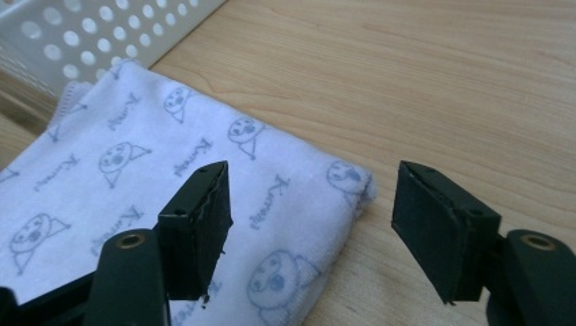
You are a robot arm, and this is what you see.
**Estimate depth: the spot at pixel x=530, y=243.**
The distance between the lens and the spot at pixel x=530, y=243 is 62 millimeters.

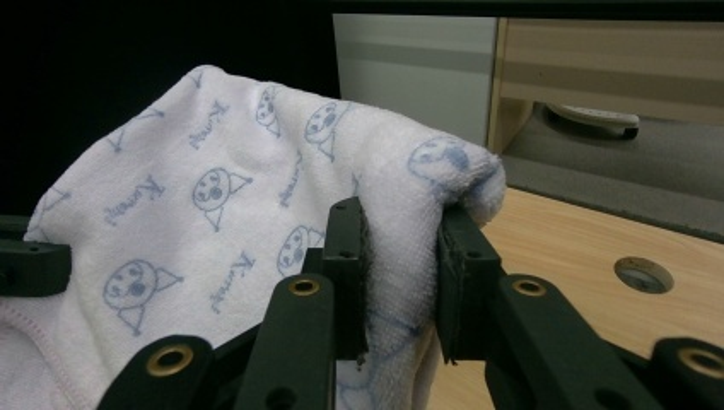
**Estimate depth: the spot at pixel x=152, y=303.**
The distance between the lens and the spot at pixel x=152, y=303 is 147 millimeters.

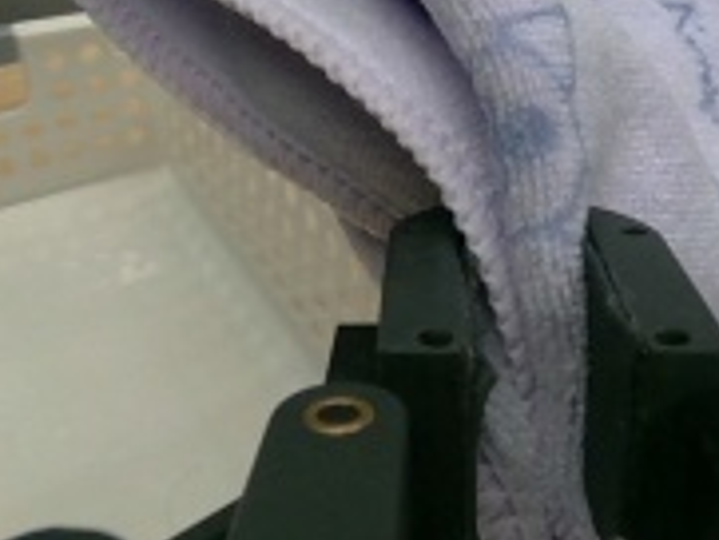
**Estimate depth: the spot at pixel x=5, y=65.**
The distance between the lens and the spot at pixel x=5, y=65 is 366 millimeters.

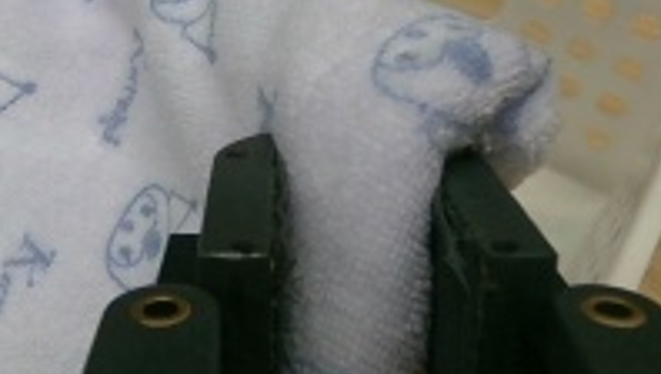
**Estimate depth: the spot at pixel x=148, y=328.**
The distance between the lens and the spot at pixel x=148, y=328 is 66 millimeters.

